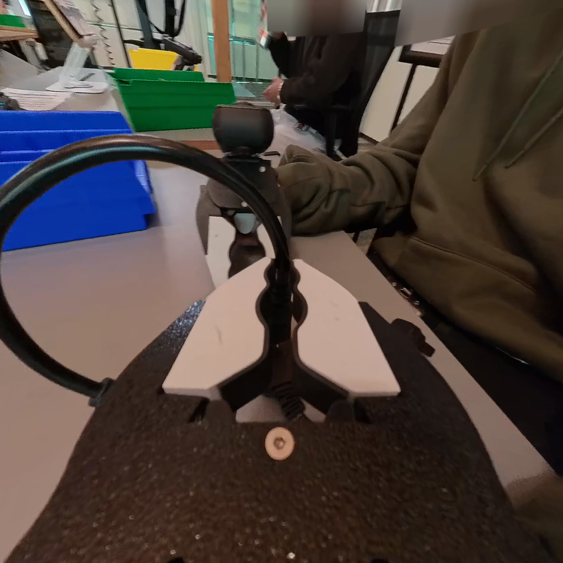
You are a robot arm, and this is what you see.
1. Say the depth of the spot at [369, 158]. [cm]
approximately 38.5 centimeters
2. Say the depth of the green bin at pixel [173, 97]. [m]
approximately 0.584 meters
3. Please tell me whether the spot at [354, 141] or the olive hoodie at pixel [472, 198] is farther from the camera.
the spot at [354, 141]
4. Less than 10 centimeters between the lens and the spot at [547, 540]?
no
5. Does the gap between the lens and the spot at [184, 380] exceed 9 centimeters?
no
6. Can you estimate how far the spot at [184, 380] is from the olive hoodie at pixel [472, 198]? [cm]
approximately 36.8 centimeters
